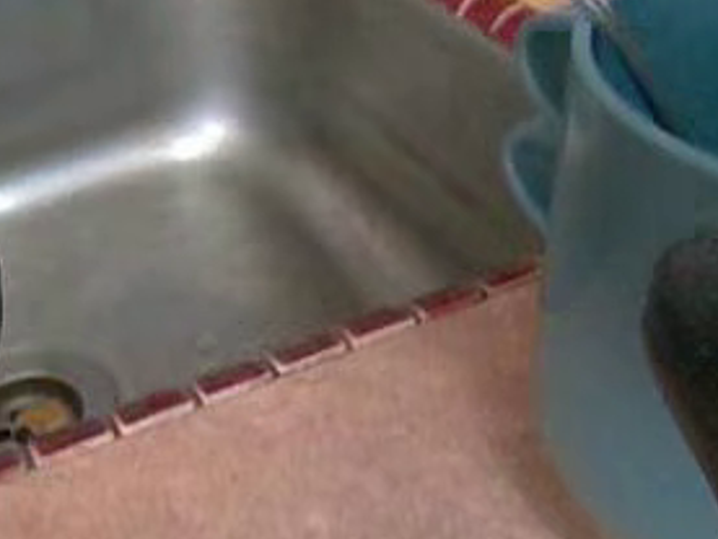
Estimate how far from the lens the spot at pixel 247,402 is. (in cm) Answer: roughly 24.1cm
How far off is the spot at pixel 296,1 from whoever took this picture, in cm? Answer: roughly 51.5cm
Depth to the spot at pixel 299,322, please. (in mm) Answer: roughly 501mm
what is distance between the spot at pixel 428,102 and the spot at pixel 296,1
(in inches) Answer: roughly 4.2in
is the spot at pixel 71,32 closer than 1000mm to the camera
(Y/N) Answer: Y
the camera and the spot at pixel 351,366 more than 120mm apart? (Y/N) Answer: Y
